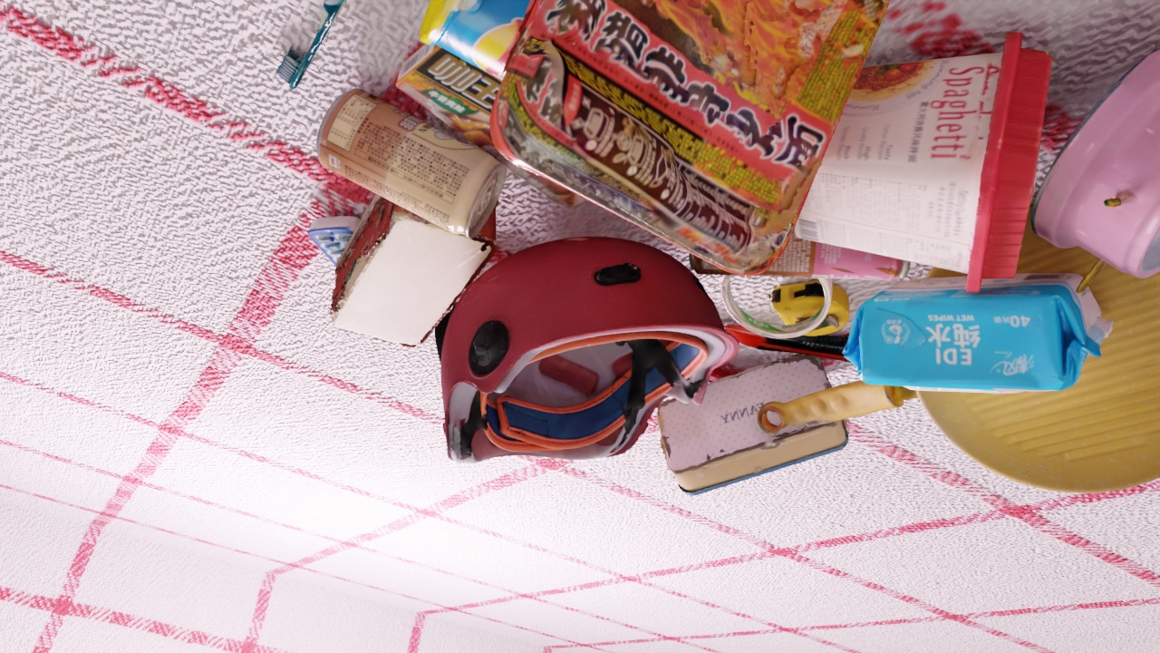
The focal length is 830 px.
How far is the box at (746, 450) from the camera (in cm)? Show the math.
Opposite edges: (660, 437), (830, 385)
True size: about 16.9 cm
Apparent size = sqrt((830 - 660)^2 + (437 - 385)^2) = 178 px
Distance from the camera = focal length * true size / apparent size = 830 * 16.9 / 178 = 78.8 cm
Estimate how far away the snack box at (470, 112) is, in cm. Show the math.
Opposite edges: (398, 72), (578, 198)
True size: about 14.4 cm
Apparent size = sqrt((578 - 398)^2 + (198 - 72)^2) = 220 px
Distance from the camera = focal length * true size / apparent size = 830 * 14.4 / 220 = 54.3 cm
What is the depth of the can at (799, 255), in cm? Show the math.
Opposite edges: (689, 255), (909, 264)
True size: about 15.4 cm
Apparent size = sqrt((909 - 689)^2 + (264 - 255)^2) = 220 px
Distance from the camera = focal length * true size / apparent size = 830 * 15.4 / 220 = 58.1 cm
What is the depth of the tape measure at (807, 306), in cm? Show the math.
Opposite edges: (772, 305), (849, 305)
True size: about 6.4 cm
Apparent size = 849 - 772 = 77 px
Distance from the camera = focal length * true size / apparent size = 830 * 6.4 / 77 = 69.0 cm
